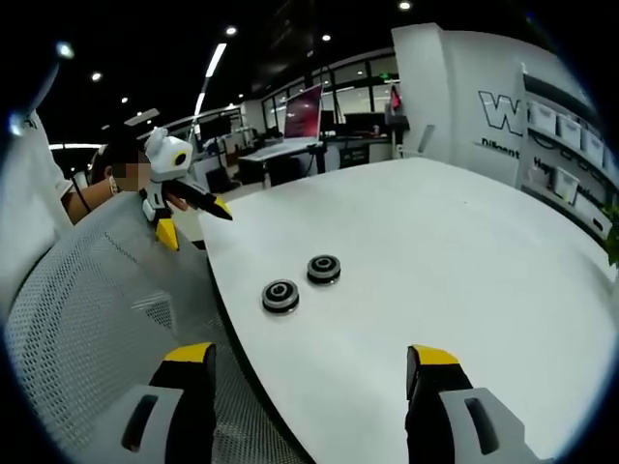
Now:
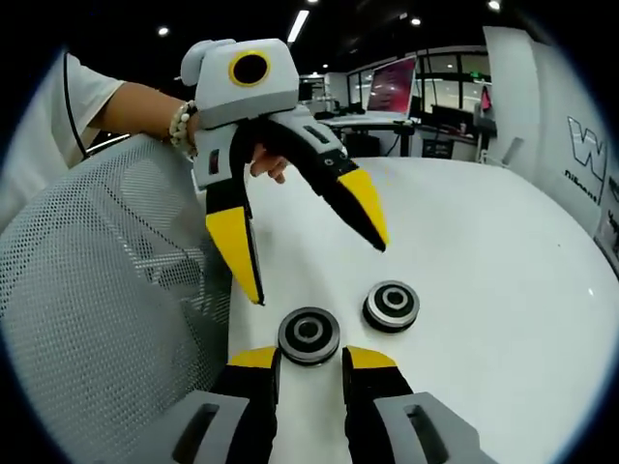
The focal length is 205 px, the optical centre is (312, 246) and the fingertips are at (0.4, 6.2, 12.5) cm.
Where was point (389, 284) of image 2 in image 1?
[318, 257]
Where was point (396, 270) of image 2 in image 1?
[322, 250]
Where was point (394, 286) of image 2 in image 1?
[321, 257]
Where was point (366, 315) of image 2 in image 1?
[309, 277]
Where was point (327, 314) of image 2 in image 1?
[287, 280]
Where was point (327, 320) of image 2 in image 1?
[289, 284]
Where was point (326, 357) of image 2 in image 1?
[293, 302]
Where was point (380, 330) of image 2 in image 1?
[319, 282]
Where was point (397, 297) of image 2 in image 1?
[324, 261]
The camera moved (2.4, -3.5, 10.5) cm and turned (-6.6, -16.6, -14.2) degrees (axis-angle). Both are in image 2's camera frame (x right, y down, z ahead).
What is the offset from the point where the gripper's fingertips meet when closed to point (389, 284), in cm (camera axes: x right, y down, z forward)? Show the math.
In image 1: (318, 257)
Lens distortion: small
Without the rotation = (318, 257) rotated by (6.6, 16.6, 14.2) degrees = (379, 242)
Parallax in y = 242 - 284 = -42 px
Pixels from centre = 242 - 246 = -4 px
Depth = (focal length * move down - pixels from centre * move ahead) / parallax = (205 * (-3.5) - (-4) * 10.5) / (-42) = (-717.5 - (-42)) / (-42) = -675.5 / (-42) = 16.1 cm
Right of the camera: about 6.4 cm
Down from the camera: about 3.2 cm
Offset = (right, down, depth) - fingertips = (6.4, 3.2, 16.1) - (0.4, 6.2, 12.5) = (6.0, -3.0, 3.6) cm
Between the fingers? no
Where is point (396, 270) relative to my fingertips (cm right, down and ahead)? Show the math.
In image 1: (322, 250)
Lens distortion: small
Without the rotation = (322, 250) rotated by (6.6, 16.6, 14.2) degrees = (385, 236)
Parallax in y = 236 - 270 = -34 px
Pixels from centre = 236 - 246 = -10 px
Depth = (focal length * move down - pixels from centre * move ahead) / parallax = (205 * (-3.5) - (-10) * 10.5) / (-34) = (-717.5 - (-105)) / (-34) = -612.5 / (-34) = 18.0 cm
Right of the camera: about 7.9 cm
Down from the camera: about 2.2 cm
Offset = (right, down, depth) - fingertips = (7.9, 2.2, 18.0) - (0.4, 6.2, 12.5) = (7.5, -4.0, 5.5) cm
Between the fingers? no
